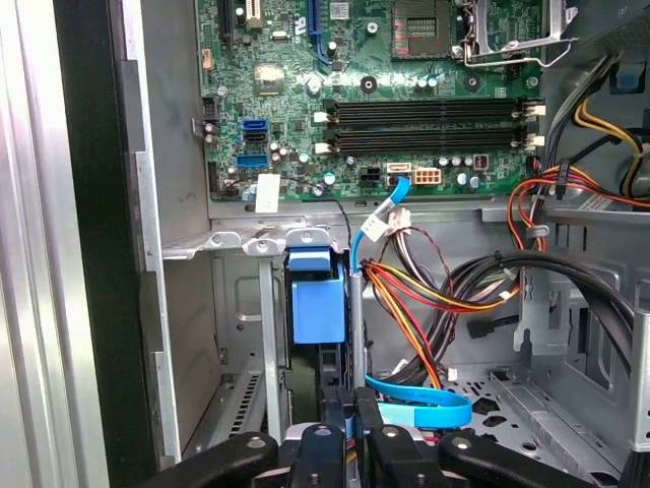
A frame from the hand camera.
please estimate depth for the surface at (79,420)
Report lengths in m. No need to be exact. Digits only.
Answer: 0.34
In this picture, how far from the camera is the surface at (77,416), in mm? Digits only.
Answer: 338
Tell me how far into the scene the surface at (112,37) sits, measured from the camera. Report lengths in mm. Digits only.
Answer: 136
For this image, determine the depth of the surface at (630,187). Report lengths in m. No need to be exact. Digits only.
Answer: 0.28
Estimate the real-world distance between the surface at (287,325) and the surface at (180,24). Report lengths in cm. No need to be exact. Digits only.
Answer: 21
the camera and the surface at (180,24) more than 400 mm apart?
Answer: No.
